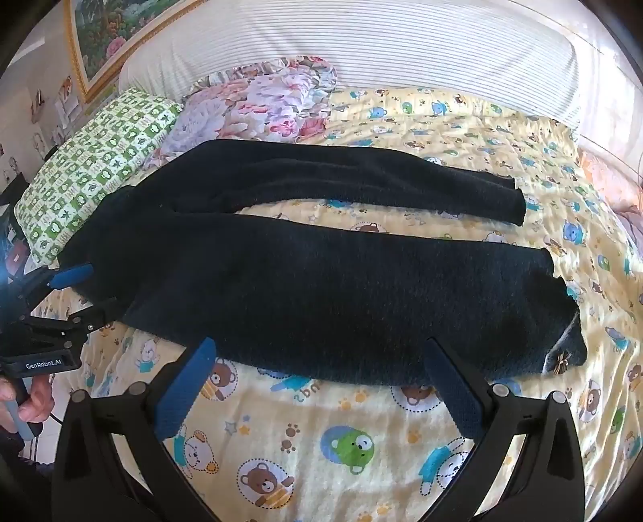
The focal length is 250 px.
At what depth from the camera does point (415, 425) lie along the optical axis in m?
0.100

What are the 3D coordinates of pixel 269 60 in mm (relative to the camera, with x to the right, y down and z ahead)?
(-118, -489, 429)

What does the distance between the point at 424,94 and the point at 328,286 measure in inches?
18.62

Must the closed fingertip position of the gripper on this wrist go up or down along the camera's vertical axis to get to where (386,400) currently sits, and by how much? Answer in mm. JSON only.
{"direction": "down", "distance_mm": 35}

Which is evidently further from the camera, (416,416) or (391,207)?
(391,207)

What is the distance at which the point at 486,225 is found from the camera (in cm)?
19.3

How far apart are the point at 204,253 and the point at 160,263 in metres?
0.063

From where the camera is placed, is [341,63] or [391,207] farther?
[341,63]

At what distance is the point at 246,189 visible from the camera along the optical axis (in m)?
0.287

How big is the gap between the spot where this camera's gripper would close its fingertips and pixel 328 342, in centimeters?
1.2

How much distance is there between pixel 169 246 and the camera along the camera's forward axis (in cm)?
23.2

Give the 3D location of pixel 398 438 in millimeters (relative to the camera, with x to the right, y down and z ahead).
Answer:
(40, 88, 98)

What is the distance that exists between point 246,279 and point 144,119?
65.6 centimetres

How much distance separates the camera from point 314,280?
0.167m

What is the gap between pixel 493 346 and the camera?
113 millimetres

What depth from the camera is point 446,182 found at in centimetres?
20.2

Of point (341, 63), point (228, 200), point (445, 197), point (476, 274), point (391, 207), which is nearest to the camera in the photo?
point (476, 274)

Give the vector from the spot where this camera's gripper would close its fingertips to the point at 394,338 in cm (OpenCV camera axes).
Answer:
(4.1, 0.5, 0.3)

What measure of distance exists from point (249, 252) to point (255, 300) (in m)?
0.047

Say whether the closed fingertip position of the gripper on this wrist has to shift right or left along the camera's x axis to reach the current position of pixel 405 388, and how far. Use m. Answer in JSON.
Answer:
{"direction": "right", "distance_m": 0.045}

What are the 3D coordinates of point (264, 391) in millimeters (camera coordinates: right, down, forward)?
(-32, 74, 129)

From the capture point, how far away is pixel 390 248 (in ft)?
0.581

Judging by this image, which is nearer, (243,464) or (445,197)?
(243,464)

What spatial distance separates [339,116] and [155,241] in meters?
0.386

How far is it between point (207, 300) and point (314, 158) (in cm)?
21.0

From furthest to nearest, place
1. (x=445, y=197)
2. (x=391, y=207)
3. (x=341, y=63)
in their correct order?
(x=341, y=63) > (x=391, y=207) > (x=445, y=197)

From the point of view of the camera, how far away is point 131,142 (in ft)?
1.478
